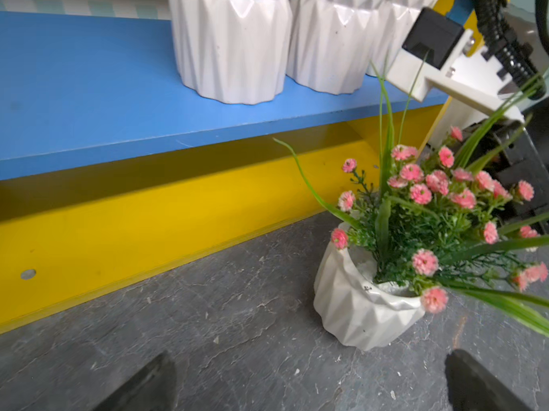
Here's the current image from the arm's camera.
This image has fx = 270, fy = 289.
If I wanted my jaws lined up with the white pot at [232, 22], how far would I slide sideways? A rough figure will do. Left 2 inches.
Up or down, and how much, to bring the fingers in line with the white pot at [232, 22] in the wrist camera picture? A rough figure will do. Up 5 inches.
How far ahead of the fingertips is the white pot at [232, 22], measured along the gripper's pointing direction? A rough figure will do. 6 inches.
